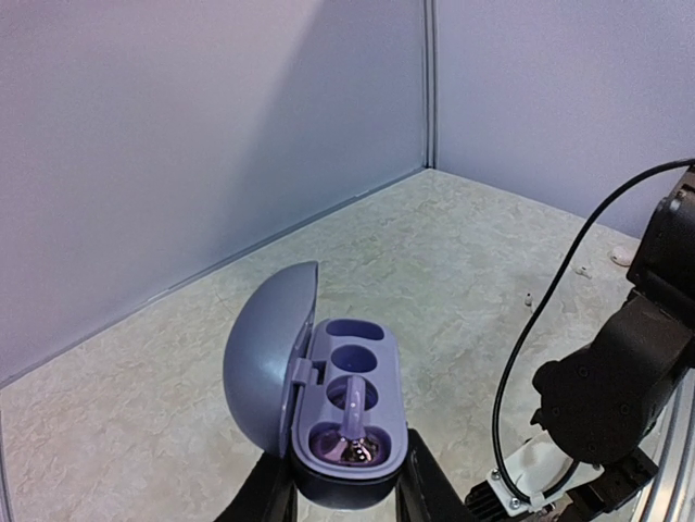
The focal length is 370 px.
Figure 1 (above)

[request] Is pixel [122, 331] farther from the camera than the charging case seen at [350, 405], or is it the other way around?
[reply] pixel [122, 331]
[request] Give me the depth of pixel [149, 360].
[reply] 0.464 m
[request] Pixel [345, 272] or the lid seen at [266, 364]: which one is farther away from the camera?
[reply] pixel [345, 272]
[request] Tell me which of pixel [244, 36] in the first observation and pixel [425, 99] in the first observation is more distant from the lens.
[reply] pixel [425, 99] in the first observation
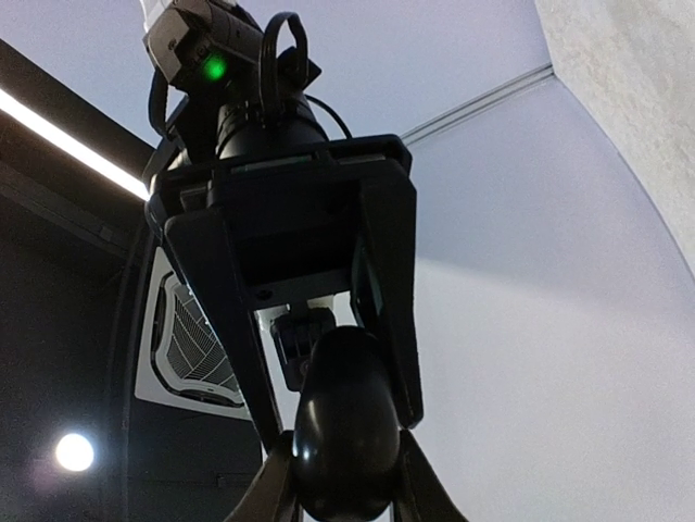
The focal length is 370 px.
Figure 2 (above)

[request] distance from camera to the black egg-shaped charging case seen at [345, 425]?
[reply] 0.068 m
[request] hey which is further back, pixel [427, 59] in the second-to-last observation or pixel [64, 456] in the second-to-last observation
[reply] pixel [427, 59] in the second-to-last observation
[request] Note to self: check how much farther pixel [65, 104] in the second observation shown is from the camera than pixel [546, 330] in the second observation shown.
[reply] 0.996 m
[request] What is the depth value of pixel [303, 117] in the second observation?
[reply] 0.162 m
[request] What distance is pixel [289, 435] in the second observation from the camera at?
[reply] 0.078 m
